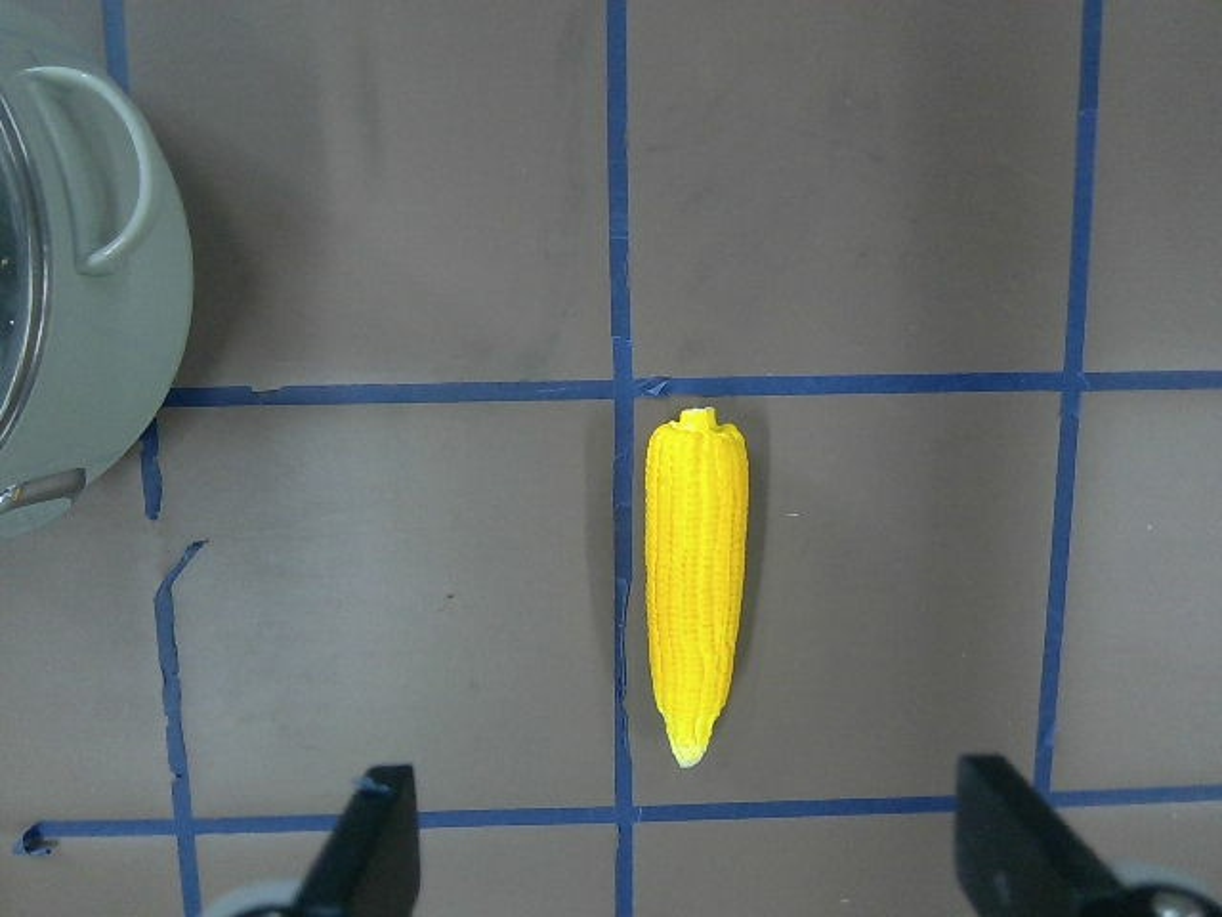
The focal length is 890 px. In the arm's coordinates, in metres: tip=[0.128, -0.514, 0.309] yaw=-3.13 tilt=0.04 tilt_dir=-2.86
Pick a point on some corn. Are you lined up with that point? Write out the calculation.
Corn: at (697, 583)
Where the gripper would land: (620, 516)
Gap right in the picture ~ 0.037 m
Gap up in the picture ~ -0.028 m
Picture right, in the arm's axes = (cos(yaw), sin(yaw)) = (cos(-3.13), sin(-3.13)) = (-1.000, -0.012)
Picture up, in the arm's axes = (-sin(yaw), cos(yaw)) = (0.012, -1.000)
Move = gap right * picture right + gap up * picture up = 0.037 * (-1.000, -0.012) + (-0.028) * (0.012, -1.000) = (-0.037, 0.028) m
Target = tip + move = (0.128, -0.514) + (-0.037, 0.028) = (0.091, -0.486) m
Distance to move = sqrt((-0.037)**2 + 0.028**2) = 0.046 m
Lined up (within 0.02 m)? 0.046 >= 0.02, so no
